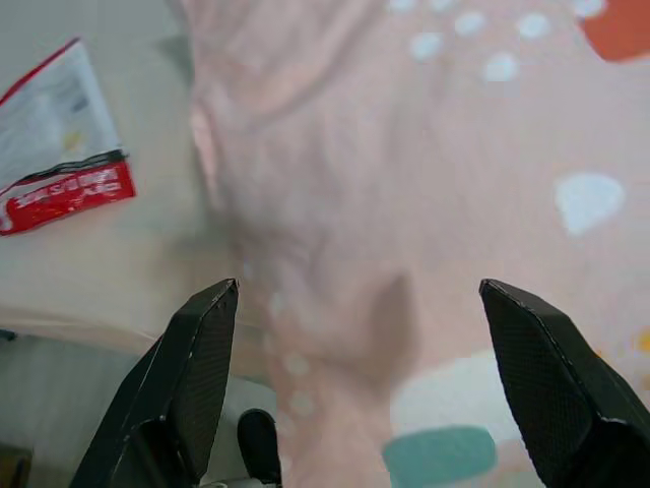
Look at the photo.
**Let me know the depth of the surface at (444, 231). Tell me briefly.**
Approximately 170 mm.

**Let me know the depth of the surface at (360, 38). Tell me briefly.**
Approximately 216 mm.

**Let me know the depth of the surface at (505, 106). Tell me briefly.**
Approximately 177 mm.

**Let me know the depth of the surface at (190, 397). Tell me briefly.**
Approximately 75 mm.

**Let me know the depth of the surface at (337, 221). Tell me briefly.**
Approximately 197 mm.

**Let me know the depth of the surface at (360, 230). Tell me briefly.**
Approximately 189 mm.

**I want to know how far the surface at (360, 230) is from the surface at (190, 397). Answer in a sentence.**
They're about 125 mm apart.

